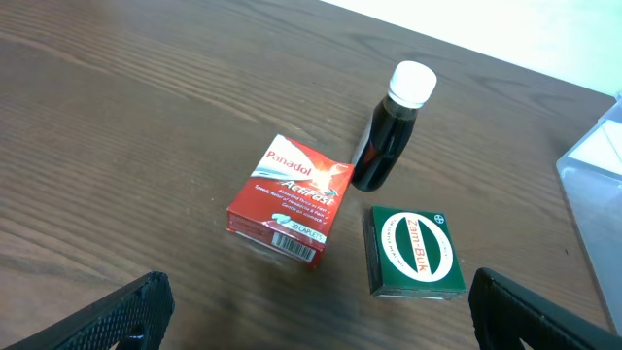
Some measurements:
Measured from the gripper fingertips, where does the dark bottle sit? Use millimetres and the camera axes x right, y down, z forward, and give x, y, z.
(59, -69, 143)

